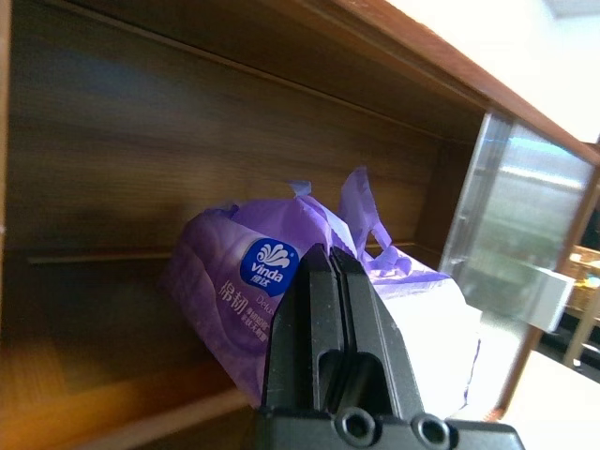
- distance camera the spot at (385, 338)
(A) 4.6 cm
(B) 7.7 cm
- B
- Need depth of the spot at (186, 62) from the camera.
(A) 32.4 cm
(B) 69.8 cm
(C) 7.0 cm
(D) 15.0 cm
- A
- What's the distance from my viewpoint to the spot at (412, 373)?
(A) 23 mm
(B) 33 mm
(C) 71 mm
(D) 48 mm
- C
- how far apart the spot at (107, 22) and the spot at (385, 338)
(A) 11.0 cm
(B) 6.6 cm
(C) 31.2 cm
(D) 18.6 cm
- C
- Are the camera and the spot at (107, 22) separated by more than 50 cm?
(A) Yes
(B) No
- B
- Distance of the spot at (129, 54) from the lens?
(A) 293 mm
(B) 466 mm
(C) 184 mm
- A
